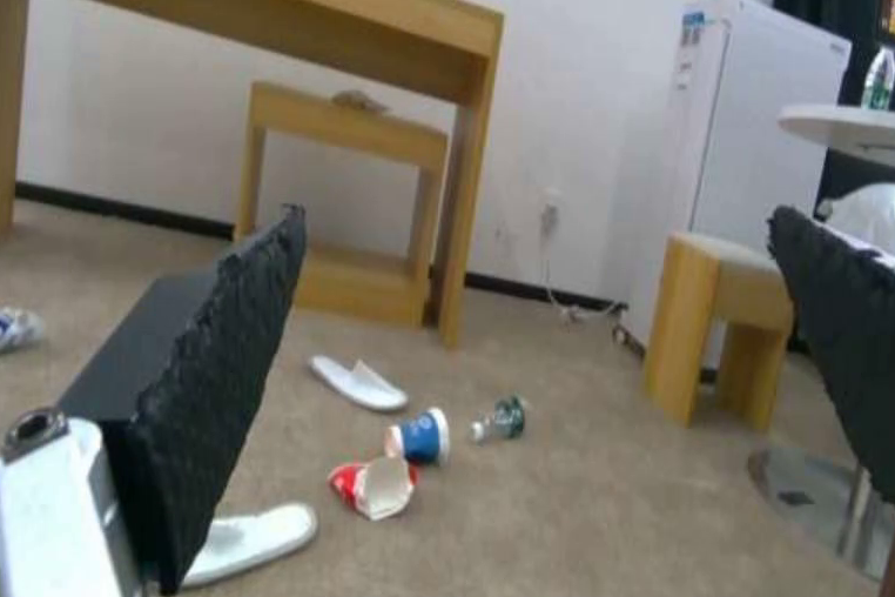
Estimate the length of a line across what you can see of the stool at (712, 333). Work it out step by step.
True size ~ 40.0 cm
Edge pixels: (653, 322), (784, 347)
Apparent size = sqrt((784 - 653)**2 + (347 - 322)**2) = 133 px
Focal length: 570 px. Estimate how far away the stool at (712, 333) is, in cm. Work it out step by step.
Depth = focal length * true size / apparent size = 570 * 40.0 / 133 = 171.4 cm
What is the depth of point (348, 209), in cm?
219.9
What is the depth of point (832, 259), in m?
0.109
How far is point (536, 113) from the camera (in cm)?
234.4
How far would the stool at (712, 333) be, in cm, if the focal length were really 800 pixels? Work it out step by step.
Depth = focal length * true size / apparent size = 800 * 40.0 / 133 = 240.6 cm
